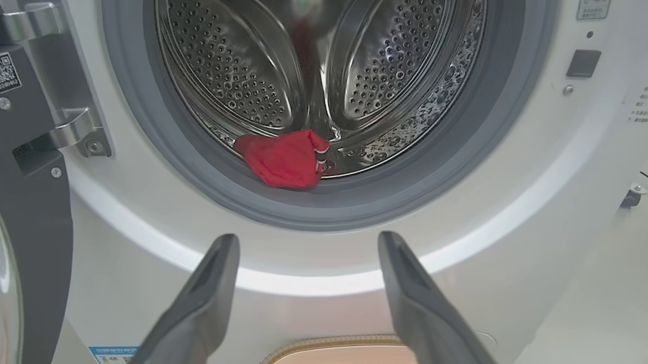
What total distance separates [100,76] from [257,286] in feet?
0.75

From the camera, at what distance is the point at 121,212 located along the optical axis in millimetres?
290

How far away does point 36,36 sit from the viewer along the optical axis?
0.19 metres

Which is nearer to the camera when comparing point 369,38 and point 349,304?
point 349,304

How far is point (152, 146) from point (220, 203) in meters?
0.07

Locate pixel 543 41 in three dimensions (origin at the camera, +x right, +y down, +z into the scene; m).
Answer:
(0.153, -0.098, 0.253)

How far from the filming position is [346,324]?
388mm

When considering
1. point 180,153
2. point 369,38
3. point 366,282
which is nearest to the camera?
point 180,153

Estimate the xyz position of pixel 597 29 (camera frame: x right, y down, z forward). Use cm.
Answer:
(19.2, -10.7, 25.5)

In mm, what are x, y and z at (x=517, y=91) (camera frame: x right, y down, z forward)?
(144, -67, 273)

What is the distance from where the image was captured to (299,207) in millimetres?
322

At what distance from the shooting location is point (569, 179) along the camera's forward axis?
0.31 meters

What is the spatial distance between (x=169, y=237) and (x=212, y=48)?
33.0cm

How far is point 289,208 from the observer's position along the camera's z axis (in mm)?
321

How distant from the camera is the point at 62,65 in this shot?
221mm

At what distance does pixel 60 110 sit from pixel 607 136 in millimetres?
410

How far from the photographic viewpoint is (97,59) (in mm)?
228

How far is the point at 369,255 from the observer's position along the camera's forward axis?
1.166ft

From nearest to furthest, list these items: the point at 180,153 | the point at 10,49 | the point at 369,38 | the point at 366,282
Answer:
the point at 10,49 < the point at 180,153 < the point at 366,282 < the point at 369,38

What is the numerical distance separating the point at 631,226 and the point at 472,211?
772mm

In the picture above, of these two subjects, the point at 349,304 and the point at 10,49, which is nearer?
the point at 10,49

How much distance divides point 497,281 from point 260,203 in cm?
25.6

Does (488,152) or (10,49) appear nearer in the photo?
(10,49)
